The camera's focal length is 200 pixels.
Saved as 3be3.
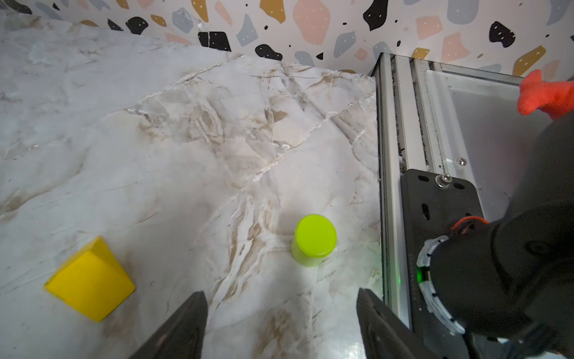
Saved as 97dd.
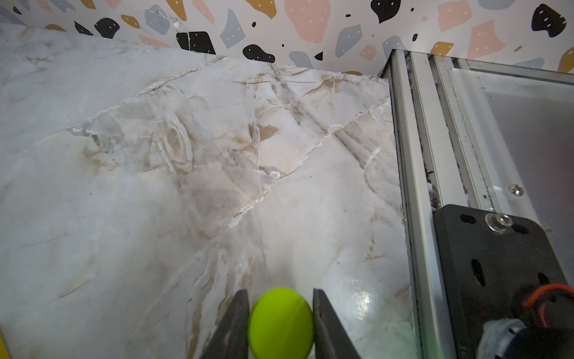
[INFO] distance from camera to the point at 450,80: 238 mm
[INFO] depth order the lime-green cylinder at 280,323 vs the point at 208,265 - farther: the point at 208,265
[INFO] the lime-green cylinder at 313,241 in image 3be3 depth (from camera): 140 mm
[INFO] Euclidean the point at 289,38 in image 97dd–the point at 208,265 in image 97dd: 293 mm
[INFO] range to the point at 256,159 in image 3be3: 217 mm
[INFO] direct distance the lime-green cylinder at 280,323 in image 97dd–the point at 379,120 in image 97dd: 197 mm
